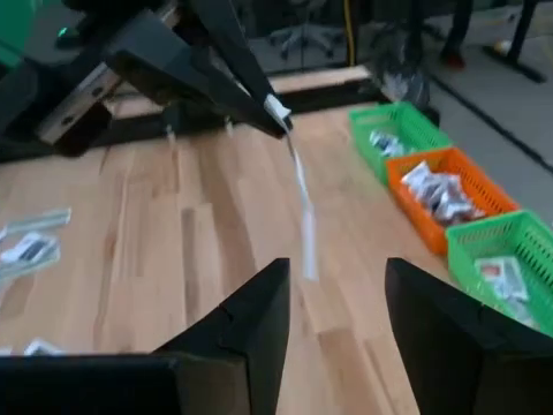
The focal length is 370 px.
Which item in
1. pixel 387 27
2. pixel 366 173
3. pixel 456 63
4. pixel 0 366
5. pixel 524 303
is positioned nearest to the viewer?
pixel 0 366

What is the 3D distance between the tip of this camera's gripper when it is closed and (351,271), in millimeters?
351

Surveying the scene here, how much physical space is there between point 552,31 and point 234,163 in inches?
159.63

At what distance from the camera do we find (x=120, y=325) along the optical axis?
422mm

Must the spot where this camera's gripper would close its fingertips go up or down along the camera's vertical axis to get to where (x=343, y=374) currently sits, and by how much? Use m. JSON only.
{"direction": "down", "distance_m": 0.142}

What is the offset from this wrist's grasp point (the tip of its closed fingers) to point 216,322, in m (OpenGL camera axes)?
(-0.031, -0.002, 0.039)

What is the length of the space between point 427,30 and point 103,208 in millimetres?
3440

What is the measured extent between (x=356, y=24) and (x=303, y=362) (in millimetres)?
2772

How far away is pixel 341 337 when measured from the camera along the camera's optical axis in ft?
1.263

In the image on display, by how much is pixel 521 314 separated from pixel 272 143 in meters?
0.464

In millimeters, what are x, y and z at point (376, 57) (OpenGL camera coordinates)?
(604, 910, -2207)

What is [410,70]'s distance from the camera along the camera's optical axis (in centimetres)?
209.3

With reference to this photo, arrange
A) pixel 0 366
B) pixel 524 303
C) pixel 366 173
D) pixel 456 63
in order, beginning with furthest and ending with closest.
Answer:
pixel 456 63 > pixel 366 173 > pixel 524 303 > pixel 0 366

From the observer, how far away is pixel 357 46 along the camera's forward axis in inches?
104.07

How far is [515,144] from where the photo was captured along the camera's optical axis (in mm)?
2052

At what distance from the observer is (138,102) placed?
2.743 ft

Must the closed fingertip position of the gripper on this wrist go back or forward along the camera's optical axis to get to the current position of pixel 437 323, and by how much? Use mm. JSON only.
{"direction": "back", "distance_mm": 38}

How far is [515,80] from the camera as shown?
266.2 centimetres

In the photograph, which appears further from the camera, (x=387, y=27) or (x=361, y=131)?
(x=387, y=27)

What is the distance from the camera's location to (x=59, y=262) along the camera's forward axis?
0.501 metres

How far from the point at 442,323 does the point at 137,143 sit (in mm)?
721

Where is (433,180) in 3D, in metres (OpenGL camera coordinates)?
(0.214, 0.037, -0.491)

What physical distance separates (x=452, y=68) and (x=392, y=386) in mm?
3141

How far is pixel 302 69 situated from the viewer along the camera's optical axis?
10.084ft

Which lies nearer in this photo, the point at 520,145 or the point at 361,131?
the point at 361,131

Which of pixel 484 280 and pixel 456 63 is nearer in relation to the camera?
pixel 484 280

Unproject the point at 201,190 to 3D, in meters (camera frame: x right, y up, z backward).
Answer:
(-0.116, 0.026, -0.591)
